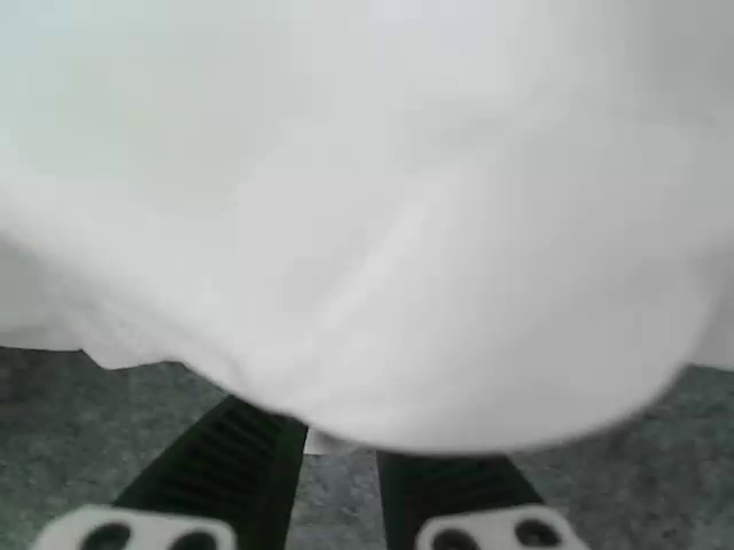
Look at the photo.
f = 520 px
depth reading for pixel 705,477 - 15.2cm
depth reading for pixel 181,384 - 13.9cm
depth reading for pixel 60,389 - 13.9cm
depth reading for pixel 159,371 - 13.7cm
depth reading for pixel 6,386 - 13.9cm
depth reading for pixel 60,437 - 14.5cm
